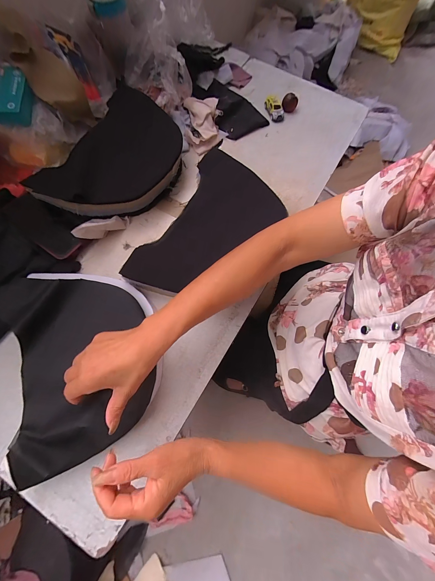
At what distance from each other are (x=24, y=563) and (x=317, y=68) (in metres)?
2.081

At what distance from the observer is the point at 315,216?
268 mm

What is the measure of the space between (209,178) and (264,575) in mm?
1004

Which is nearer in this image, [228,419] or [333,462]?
[333,462]

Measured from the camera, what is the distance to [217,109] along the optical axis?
0.531m

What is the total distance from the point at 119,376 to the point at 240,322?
214 millimetres

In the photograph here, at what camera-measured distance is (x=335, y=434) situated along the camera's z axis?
1.360 ft

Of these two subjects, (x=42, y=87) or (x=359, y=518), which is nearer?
(x=359, y=518)

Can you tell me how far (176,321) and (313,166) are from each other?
0.468 meters

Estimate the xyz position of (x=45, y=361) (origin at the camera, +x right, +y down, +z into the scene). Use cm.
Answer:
(-25.1, 10.4, 34.3)

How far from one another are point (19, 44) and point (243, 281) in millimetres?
617

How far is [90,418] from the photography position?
0.305 meters

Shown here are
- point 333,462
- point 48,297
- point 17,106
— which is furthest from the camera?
point 17,106

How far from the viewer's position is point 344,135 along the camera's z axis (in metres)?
0.546

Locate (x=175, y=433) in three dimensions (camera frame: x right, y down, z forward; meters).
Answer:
(-0.063, 0.216, 0.356)

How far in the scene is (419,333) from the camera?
0.204m

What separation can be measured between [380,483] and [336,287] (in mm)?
299

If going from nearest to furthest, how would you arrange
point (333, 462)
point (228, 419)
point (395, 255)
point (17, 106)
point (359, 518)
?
point (395, 255) < point (359, 518) < point (333, 462) < point (17, 106) < point (228, 419)

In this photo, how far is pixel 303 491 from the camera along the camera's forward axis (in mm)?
283

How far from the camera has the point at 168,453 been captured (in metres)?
0.260

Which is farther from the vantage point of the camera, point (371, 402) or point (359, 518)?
point (359, 518)

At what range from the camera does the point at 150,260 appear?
39.1 centimetres

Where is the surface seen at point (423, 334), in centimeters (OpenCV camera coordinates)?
(17.4, 3.7, 19.9)
